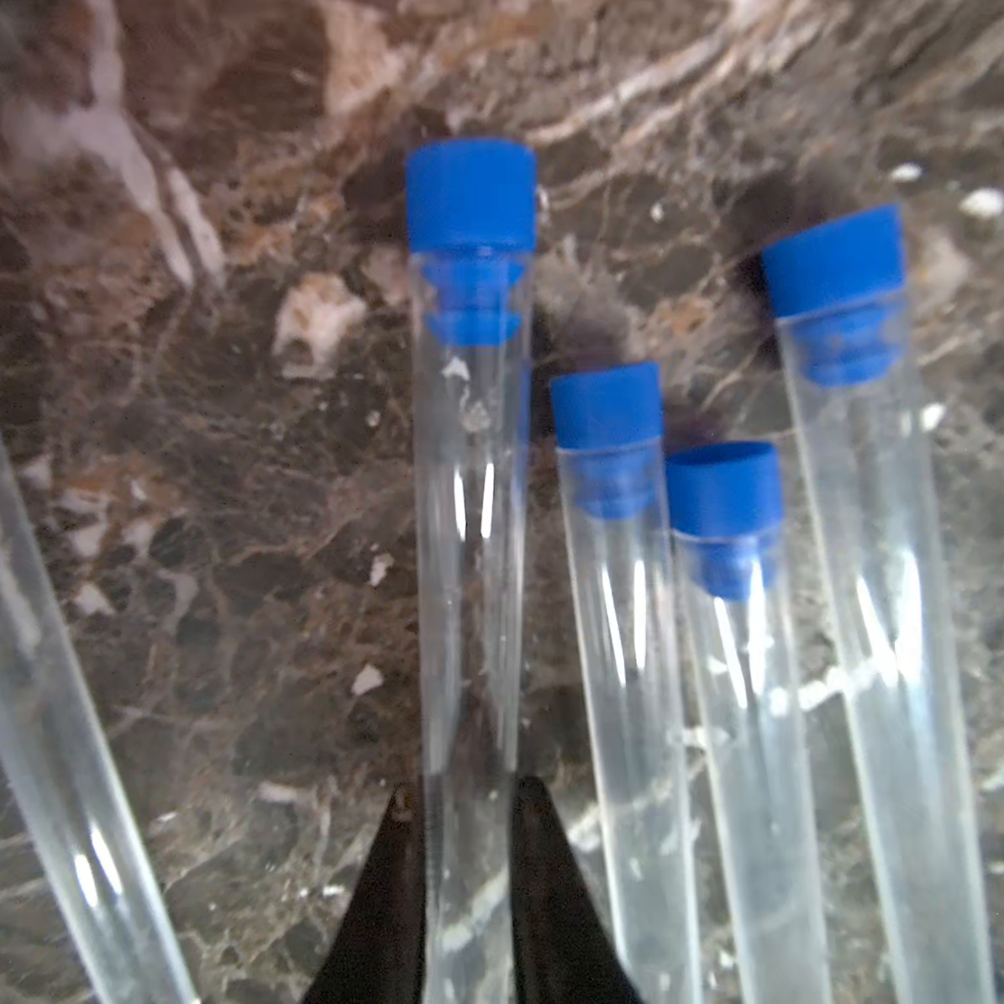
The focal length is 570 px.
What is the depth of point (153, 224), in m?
0.089
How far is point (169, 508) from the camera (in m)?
0.098
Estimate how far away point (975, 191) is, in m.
0.081
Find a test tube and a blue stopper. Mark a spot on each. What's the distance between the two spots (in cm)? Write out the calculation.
Test tube: pixel (833, 270), depth: about 7.4 cm
Blue stopper: pixel (608, 403), depth: about 8.1 cm
Offset across the image: about 3.1 cm
Depth offset = 8.1 - 7.4 = 0.7 cm
Total distance = sqrt(offset across the image^2 + depth offset^2) = sqrt(3.1^2 + 0.7^2) = 3.2 cm
